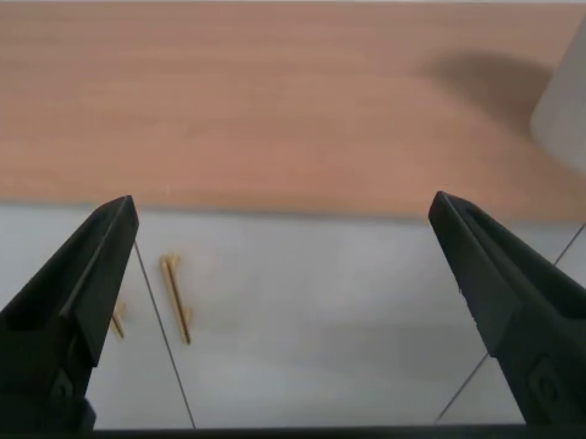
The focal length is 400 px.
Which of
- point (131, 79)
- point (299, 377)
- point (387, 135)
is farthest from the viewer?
point (299, 377)

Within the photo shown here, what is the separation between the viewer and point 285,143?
0.369m

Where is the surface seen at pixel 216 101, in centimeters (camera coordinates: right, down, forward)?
(-8.5, -12.9, 42.9)

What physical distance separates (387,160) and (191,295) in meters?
0.236

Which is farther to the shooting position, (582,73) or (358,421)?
(358,421)

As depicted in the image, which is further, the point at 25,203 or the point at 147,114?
the point at 147,114

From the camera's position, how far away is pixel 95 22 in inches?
25.26

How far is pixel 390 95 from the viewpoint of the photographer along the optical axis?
45.6 cm

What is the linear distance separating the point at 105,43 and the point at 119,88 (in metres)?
0.176

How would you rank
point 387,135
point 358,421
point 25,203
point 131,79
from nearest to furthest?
point 25,203, point 387,135, point 131,79, point 358,421

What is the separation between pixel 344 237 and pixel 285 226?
0.171 ft

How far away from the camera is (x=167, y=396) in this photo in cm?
63.3

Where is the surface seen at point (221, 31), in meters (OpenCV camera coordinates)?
(-0.114, -0.295, 0.615)

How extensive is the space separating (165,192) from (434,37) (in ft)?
1.673

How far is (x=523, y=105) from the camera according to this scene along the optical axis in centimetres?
44.9

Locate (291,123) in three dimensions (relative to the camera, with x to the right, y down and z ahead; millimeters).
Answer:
(-4, -95, 397)

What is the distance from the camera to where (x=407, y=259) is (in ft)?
1.197

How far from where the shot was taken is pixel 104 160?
33.9 cm

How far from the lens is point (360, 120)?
40.9cm

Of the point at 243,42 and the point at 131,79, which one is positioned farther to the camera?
the point at 243,42

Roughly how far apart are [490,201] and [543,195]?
0.155 ft

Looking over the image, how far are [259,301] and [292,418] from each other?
1.252ft

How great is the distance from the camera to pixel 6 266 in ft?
1.226
